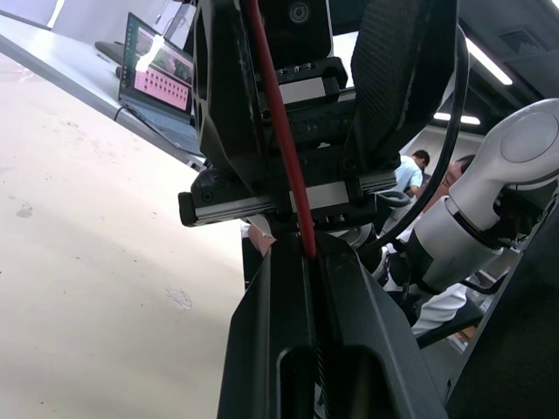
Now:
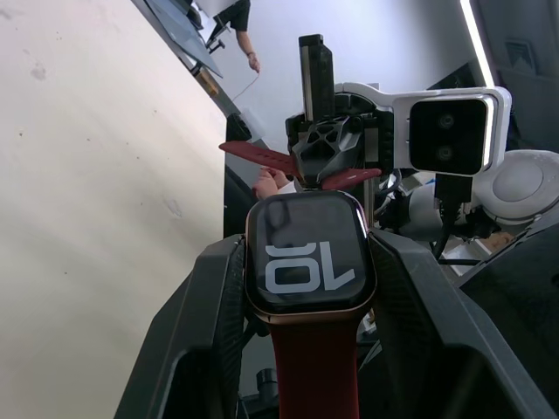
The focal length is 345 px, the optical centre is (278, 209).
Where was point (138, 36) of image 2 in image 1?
[134, 154]
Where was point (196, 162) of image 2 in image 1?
[206, 248]
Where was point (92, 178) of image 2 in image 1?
[80, 293]
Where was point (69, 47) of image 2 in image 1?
[60, 182]
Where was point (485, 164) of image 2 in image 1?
moved
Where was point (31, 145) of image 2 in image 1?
[12, 279]
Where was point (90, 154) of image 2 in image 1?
[80, 271]
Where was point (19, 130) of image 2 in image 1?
[0, 268]
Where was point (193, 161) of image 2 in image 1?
[202, 247]
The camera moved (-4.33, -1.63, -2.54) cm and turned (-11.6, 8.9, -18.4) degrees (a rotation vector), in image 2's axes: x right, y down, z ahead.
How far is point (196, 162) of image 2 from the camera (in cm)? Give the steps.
Match in image 1: (206, 248)
Lens distortion: small
Without the rotation = (206, 248) rotated by (11.6, -8.9, 18.4) degrees = (150, 144)
Parallax in x = 150 - 196 = -46 px
Pixels from centre = 150 - 278 = -128 px
Depth = (focal length · move right - pixels from centre · move ahead) / parallax = (345 · (-4.33) - (-128) · (-2.54)) / (-46) = (-1493.85 - 325.12) / (-46) = -1818.97 / (-46) = 39.5 cm
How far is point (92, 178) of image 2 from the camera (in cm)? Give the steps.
Match in image 1: (80, 293)
Lens distortion: small
Without the rotation = (80, 293) rotated by (11.6, -8.9, 18.4) degrees = (-3, 146)
Parallax in x = -3 - 92 = -95 px
Pixels from centre = -3 - 278 = -281 px
Depth = (focal length · move right - pixels from centre · move ahead) / parallax = (345 · (-4.33) - (-281) · (-2.54)) / (-95) = (-1493.85 - 713.74) / (-95) = -2207.59 / (-95) = 23.2 cm
